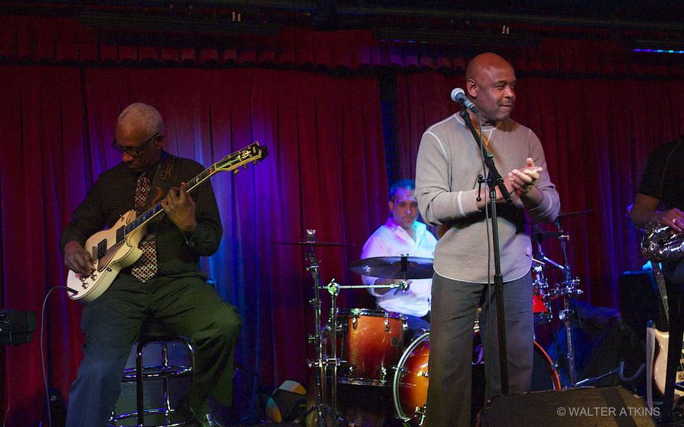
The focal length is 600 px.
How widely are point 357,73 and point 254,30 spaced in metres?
1.21

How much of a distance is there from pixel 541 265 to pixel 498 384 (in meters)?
2.12

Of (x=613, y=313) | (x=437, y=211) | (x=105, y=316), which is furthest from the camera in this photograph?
(x=613, y=313)

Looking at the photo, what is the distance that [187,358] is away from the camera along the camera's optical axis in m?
4.93

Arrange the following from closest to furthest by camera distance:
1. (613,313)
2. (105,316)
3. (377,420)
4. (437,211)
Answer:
(437,211)
(105,316)
(377,420)
(613,313)

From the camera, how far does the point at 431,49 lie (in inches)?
225

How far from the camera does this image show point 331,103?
18.3 feet

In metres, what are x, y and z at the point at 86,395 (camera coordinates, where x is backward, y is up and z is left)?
(-3.02, -0.91, 1.28)

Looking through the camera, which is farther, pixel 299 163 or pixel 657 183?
pixel 299 163

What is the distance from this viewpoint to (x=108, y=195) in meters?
3.73

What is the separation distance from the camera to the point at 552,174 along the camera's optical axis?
607 cm

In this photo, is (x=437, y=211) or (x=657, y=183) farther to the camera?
(x=657, y=183)

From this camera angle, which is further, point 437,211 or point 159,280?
point 159,280

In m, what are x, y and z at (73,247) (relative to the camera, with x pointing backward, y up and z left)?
(-3.51, -0.20, 1.56)

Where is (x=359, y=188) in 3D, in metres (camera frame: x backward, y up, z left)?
(-5.61, 0.23, -0.16)

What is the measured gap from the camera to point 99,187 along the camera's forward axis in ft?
12.4

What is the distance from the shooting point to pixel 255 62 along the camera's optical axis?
5.29 metres

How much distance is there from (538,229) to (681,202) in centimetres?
171

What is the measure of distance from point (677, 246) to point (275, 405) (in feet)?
9.81

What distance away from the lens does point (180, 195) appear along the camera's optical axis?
330 centimetres

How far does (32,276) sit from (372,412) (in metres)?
2.86

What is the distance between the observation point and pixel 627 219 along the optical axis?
249 inches

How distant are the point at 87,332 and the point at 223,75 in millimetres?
2811
